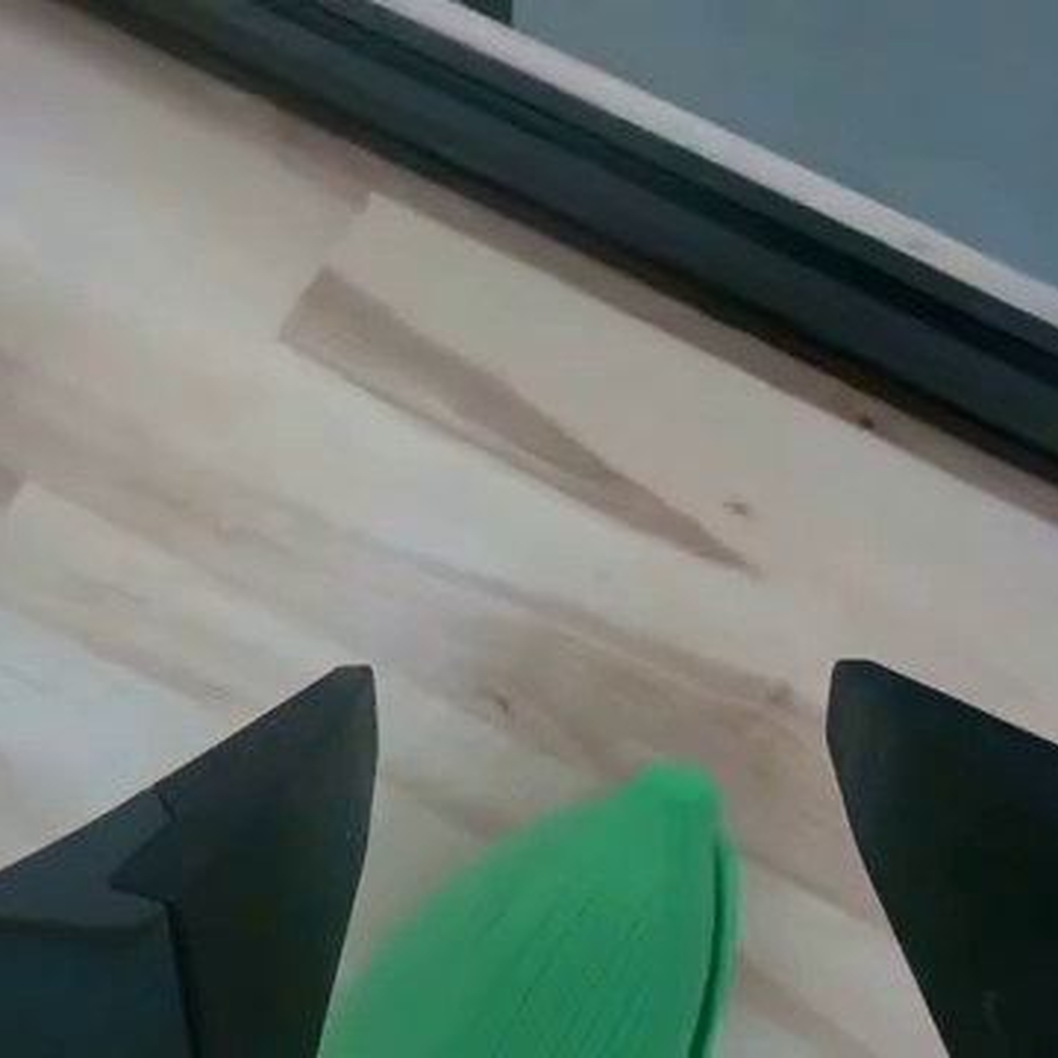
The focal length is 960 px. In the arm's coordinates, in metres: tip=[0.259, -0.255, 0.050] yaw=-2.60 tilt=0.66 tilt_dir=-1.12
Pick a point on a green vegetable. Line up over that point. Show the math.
Green vegetable: pixel (556, 918)
Where the gripper would land: (548, 746)
Gap right in the picture: about -0.002 m
Gap up in the picture: about -0.025 m
Picture right, in the arm's axes = (cos(yaw), sin(yaw)) = (cos(-2.60), sin(-2.60)) = (-0.857, -0.516)
Picture up, in the arm's axes = (-sin(yaw), cos(yaw)) = (0.516, -0.857)
Move = gap right * picture right + gap up * picture up = -0.002 * (-0.857, -0.516) + (-0.025) * (0.516, -0.857) = (-0.011, 0.022) m
Target = tip + move = (0.259, -0.255) + (-0.011, 0.022) = (0.248, -0.233) m
Distance to move = sqrt((-0.011)^2 + 0.022^2) = 0.025 m
Lined up before moving (within 0.02 m)? 0.025 >= 0.02, so no
